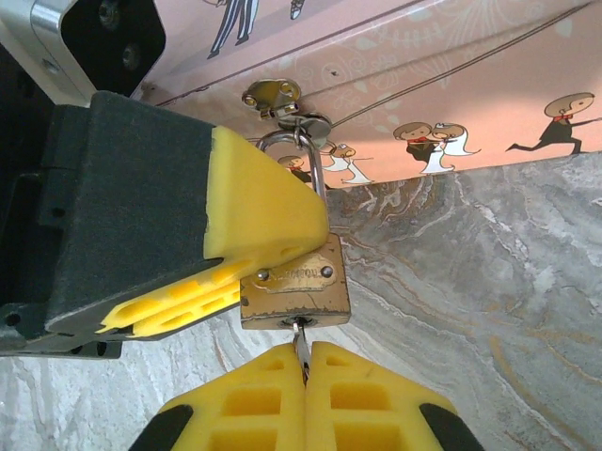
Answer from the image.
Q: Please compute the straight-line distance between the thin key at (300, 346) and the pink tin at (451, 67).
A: In the real scene, the thin key at (300, 346) and the pink tin at (451, 67) are separated by 8.9 centimetres, point to point.
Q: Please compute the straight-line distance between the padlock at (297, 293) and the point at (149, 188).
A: In the real scene, the padlock at (297, 293) and the point at (149, 188) are separated by 4.5 centimetres, point to point.
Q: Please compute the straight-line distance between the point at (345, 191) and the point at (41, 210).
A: In the real scene, the point at (345, 191) and the point at (41, 210) are separated by 13.2 centimetres, point to point.
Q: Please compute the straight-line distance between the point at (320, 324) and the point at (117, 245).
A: In the real scene, the point at (320, 324) and the point at (117, 245) are separated by 5.8 centimetres, point to point.
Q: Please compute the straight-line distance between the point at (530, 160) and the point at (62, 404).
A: In the real scene, the point at (530, 160) and the point at (62, 404) are separated by 30.8 centimetres, point to point.
